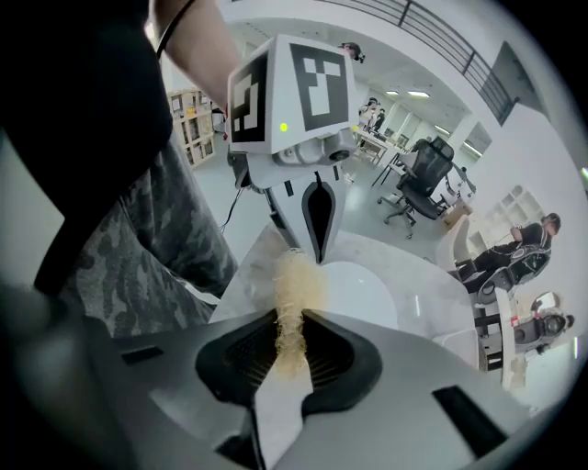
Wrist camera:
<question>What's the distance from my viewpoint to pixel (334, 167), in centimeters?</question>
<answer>Looks like 13.1 centimeters.</answer>
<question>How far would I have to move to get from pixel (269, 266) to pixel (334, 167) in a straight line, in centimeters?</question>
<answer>Looks like 13.9 centimeters.</answer>
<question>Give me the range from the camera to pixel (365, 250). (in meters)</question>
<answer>0.223 meters.</answer>
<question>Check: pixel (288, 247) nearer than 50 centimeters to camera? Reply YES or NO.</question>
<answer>YES</answer>
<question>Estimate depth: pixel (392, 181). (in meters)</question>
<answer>Roughly 2.332 meters.</answer>
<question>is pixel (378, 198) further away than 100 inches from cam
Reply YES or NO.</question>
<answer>NO</answer>
